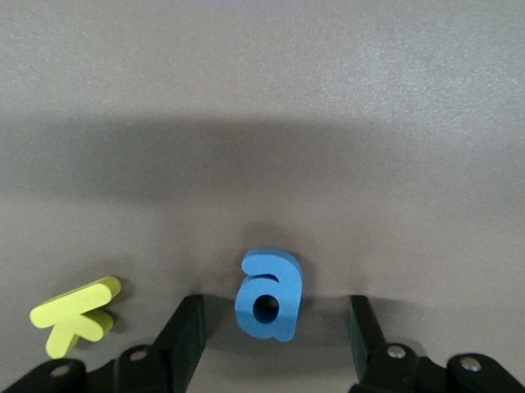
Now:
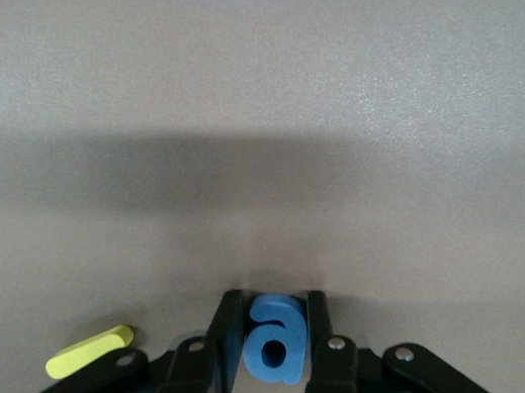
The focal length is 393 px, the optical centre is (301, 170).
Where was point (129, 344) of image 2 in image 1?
[116, 295]
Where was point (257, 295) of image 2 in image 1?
[250, 249]
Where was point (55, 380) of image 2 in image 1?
[40, 331]
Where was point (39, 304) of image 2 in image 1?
[24, 252]
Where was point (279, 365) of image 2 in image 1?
[272, 321]
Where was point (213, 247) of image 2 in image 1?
[205, 196]
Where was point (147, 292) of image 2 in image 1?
[135, 242]
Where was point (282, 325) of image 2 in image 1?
[276, 279]
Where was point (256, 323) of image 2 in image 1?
[248, 277]
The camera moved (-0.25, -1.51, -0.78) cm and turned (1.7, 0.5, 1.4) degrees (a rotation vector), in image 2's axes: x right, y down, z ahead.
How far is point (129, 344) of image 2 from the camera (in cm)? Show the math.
Match in image 1: (116, 295)
Lens distortion: small
Corrected for the turn = (116, 295) rotated by (-1.7, -0.5, -1.4) degrees = (113, 313)
Parallax in y = 313 - 344 = -31 px
Pixels from centre = 313 - 170 = 143 px
Depth = (focal length * move down - pixels from centre * move ahead) / parallax = (393 * (-1.51) - 143 * (-0.78)) / (-31) = (-593.43 - (-111.54)) / (-31) = -481.89 / (-31) = 15.5 cm
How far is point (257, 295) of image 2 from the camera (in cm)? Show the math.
Match in image 1: (250, 249)
Lens distortion: small
Corrected for the turn = (250, 249) rotated by (-1.7, -0.5, -1.4) degrees = (248, 263)
Parallax in y = 263 - 295 = -32 px
Pixels from centre = 263 - 170 = 93 px
Depth = (focal length * move down - pixels from centre * move ahead) / parallax = (393 * (-1.51) - 93 * (-0.78)) / (-32) = (-593.43 - (-72.54)) / (-32) = -520.89 / (-32) = 16.3 cm
